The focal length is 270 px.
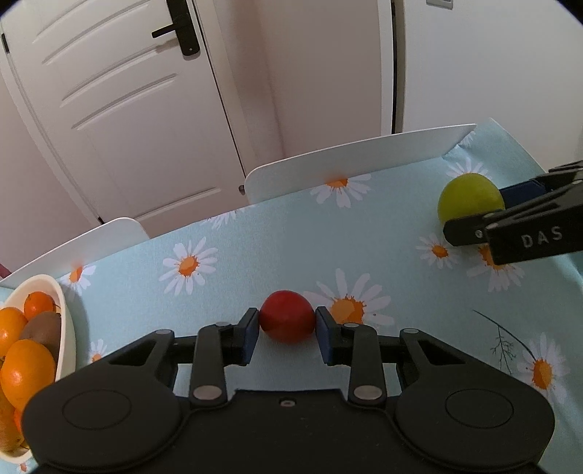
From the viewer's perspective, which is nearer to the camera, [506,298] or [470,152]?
[506,298]

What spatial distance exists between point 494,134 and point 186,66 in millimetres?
996

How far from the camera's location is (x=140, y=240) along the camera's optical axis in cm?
24.0

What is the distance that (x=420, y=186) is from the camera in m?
0.236

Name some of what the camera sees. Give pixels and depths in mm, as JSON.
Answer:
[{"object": "white bowl", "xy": [67, 321], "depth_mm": 164}, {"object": "daisy tablecloth", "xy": [277, 241], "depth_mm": 220}, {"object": "white door", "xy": [120, 109], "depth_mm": 809}, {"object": "small red fruit", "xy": [287, 315], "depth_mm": 144}]

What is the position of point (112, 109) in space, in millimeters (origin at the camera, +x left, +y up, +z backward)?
(691, 563, -792)

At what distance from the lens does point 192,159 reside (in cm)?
108.4

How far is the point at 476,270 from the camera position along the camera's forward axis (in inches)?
6.84

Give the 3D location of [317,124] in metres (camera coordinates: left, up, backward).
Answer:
(-0.066, 0.289, -0.566)

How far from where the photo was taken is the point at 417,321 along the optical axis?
0.161 m

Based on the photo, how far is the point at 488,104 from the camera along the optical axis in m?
0.298

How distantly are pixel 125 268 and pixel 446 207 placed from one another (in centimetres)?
28.3

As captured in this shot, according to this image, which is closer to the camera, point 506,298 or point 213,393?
point 213,393

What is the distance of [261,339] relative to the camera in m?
0.171

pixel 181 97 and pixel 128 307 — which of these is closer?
pixel 128 307

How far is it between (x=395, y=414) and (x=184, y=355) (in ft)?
0.257

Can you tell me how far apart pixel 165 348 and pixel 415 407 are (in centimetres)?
7.9

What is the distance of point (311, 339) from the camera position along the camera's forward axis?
6.52 inches
